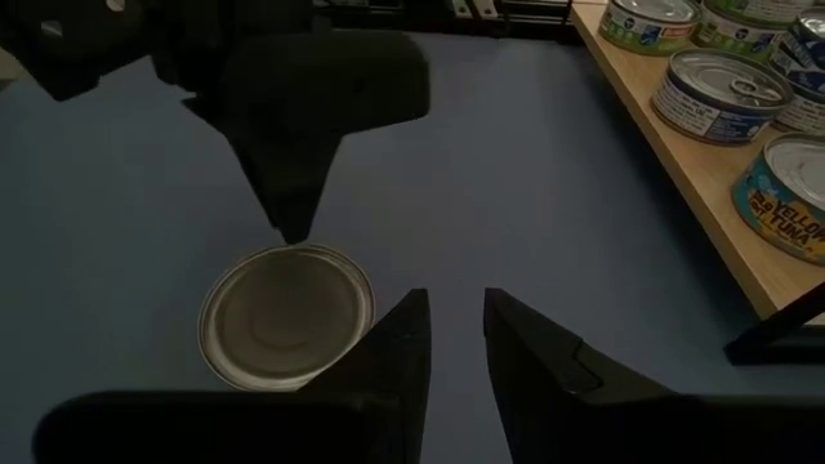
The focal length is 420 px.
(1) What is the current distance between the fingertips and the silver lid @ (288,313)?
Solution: 13.7 cm away.
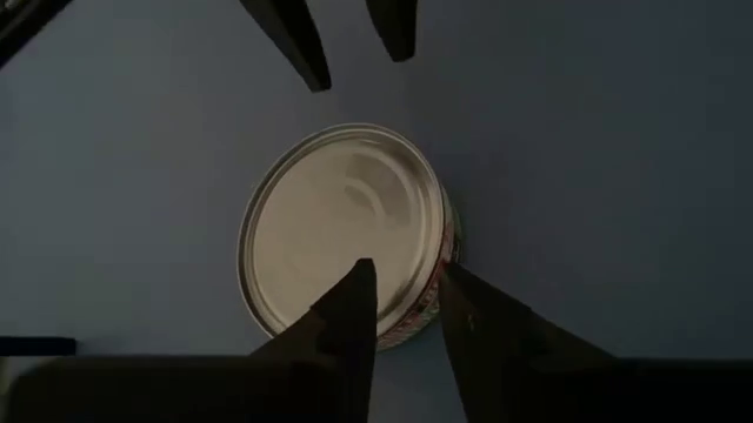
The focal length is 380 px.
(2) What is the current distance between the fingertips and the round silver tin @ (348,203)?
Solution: 4.2 cm away.
